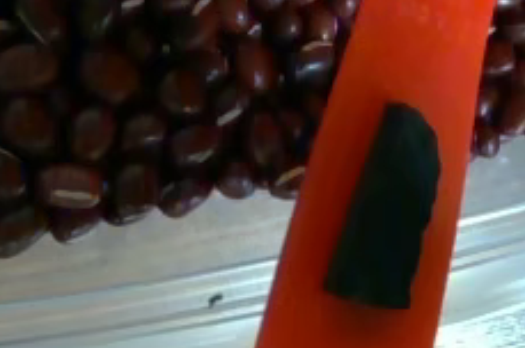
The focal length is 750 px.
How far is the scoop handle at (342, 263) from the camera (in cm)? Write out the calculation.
Real span ≈ 1.6 cm
Edge pixels: (282, 249), (442, 288)
Apparent span = √((442 − 282)² + (288 − 249)²) = 165 px
Depth = focal length × real span / apparent span = 750 × 1.6 / 165 = 7.3 cm
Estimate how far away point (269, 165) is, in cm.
10.3
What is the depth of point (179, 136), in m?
0.097
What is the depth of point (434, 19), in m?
0.072
